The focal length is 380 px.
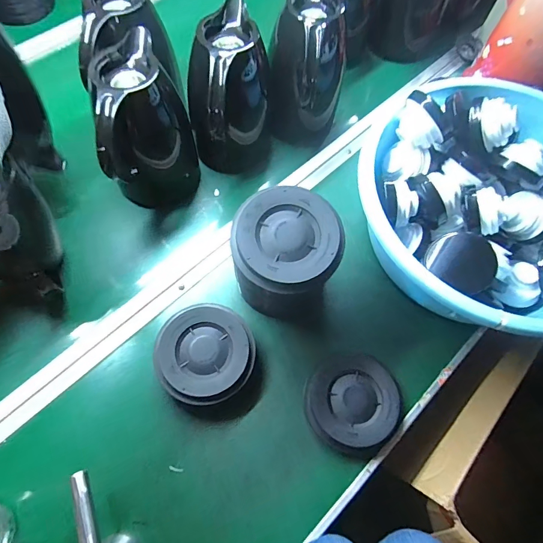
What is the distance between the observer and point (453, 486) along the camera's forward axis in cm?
49.1

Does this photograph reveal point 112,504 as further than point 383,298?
No

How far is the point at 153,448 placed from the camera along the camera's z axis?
456 mm

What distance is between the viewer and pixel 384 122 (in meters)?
0.504

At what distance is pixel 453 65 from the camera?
0.719 m

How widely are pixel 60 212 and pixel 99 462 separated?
1.089ft

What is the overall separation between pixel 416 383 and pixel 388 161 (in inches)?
12.18

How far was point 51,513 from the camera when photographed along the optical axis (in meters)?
0.425

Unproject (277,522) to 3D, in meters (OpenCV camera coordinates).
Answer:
(0.007, 0.285, 0.429)

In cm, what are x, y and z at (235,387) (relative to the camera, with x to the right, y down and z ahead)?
(-4.3, 13.8, 44.9)

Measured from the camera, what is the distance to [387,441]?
47.1 cm

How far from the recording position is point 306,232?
405mm

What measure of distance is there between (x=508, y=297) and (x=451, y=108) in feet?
0.884

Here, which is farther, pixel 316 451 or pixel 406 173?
pixel 406 173

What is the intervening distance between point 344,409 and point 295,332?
0.116 meters

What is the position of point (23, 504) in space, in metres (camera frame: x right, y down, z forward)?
(-0.277, 0.260, 0.421)

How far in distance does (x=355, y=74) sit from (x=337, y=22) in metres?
0.302

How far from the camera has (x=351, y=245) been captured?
0.561m

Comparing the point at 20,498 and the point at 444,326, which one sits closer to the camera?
the point at 20,498

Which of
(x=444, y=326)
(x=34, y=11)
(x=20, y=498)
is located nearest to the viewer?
(x=20, y=498)

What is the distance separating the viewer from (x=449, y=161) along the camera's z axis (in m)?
0.519

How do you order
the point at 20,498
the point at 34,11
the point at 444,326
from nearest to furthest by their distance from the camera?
the point at 20,498 < the point at 444,326 < the point at 34,11

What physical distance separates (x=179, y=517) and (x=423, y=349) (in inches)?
14.69
